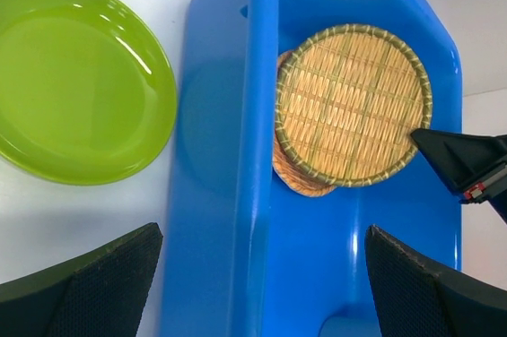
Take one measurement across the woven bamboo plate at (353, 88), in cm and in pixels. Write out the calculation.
True span ≈ 17.6 cm
Edge pixels: (349, 186), (359, 24)
Span in pixels = sqrt((359 - 349)^2 + (186 - 24)^2) = 162 px
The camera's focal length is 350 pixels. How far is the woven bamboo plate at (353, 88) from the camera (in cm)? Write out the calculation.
Distance from the camera = focal length * true span / span in pixels = 350 * 17.6 / 162 = 38.0 cm
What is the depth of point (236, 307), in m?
0.19
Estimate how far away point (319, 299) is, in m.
0.46
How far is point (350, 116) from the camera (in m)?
0.40
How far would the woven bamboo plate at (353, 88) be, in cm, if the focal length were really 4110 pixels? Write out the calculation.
Distance from the camera = focal length * true span / span in pixels = 4110 * 17.6 / 162 = 446.5 cm
